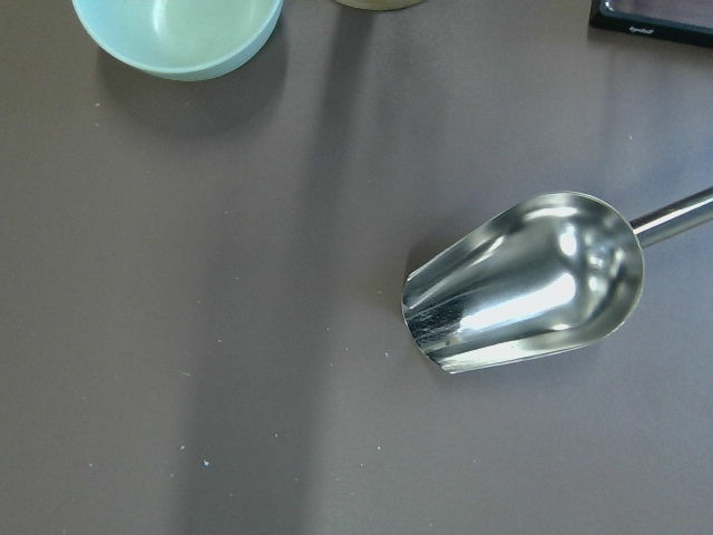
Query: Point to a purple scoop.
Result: I can't tell, because I don't see any purple scoop.
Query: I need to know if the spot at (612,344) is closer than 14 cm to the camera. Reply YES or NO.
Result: NO.
